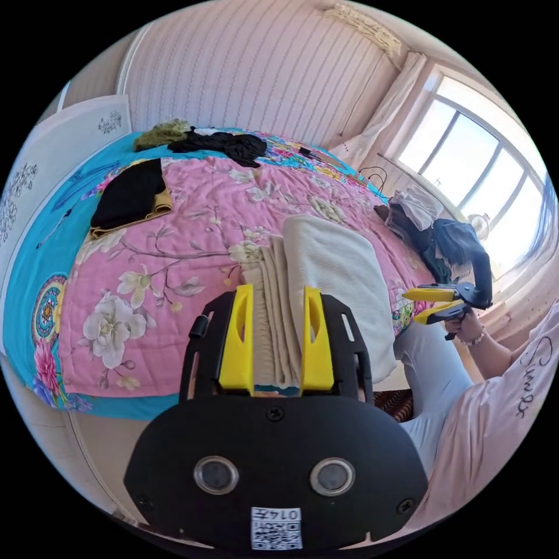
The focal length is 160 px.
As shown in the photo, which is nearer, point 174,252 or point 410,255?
point 174,252

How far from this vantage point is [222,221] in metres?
0.361

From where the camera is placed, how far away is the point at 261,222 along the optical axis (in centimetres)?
41.5

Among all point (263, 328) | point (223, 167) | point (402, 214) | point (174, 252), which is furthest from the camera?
point (402, 214)

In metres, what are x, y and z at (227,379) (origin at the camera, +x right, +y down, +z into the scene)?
(-0.023, 0.040, 0.061)

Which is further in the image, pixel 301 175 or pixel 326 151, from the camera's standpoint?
pixel 326 151

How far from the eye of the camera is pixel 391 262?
0.539m

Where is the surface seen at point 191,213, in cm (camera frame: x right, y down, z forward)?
(-22.6, -17.8, 35.1)

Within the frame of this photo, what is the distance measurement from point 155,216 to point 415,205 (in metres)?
1.056

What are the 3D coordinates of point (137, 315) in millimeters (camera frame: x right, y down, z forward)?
(-228, 49, 197)

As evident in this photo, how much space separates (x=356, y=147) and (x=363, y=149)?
0.116m

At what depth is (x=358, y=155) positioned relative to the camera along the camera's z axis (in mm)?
1577

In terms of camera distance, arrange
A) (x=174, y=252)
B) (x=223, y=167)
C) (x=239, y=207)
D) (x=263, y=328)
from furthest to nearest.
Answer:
(x=223, y=167), (x=239, y=207), (x=174, y=252), (x=263, y=328)

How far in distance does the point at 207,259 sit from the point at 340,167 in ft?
5.026

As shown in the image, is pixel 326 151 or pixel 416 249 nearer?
pixel 416 249

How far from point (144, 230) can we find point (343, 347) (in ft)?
1.411

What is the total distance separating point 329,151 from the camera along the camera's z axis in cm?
155.0

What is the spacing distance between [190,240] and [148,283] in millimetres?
125

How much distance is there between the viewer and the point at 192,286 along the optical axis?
26.1 centimetres

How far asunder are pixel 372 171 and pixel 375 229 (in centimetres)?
177.9

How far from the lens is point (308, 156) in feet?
3.469

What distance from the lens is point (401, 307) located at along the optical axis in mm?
448

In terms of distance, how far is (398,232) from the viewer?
0.733 m
